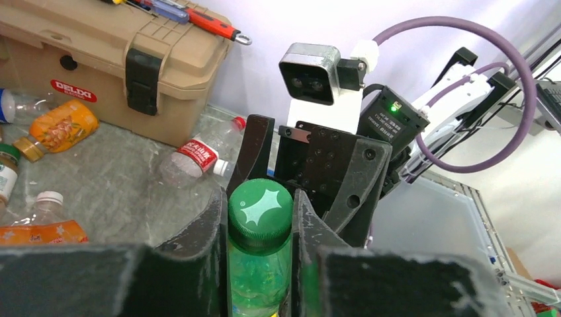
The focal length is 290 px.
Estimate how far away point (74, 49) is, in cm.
42.0
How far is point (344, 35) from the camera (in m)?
0.60
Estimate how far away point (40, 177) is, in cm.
45.5
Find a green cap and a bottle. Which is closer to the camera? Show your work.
Green cap: at (260, 204), depth: about 12.0 cm
Bottle: at (63, 127), depth: about 46.3 cm
Comparison: 12.0 < 46.3
Answer: green cap
